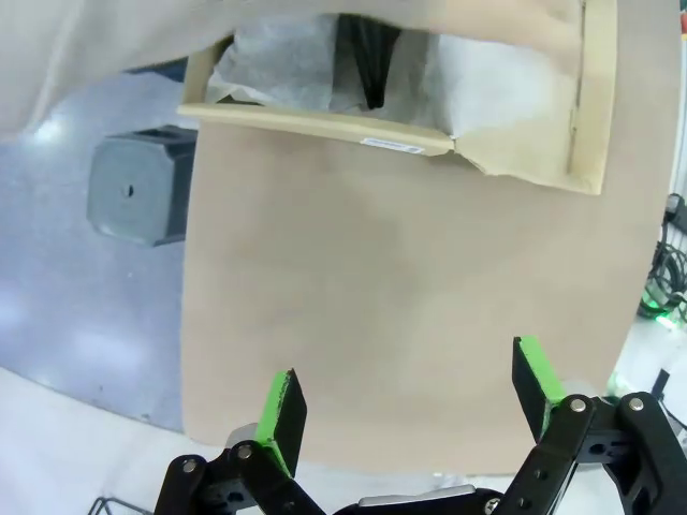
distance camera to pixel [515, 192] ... 40.2 cm.
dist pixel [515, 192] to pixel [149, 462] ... 194.5 cm.
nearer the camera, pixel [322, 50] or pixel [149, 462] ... Pixel [322, 50].
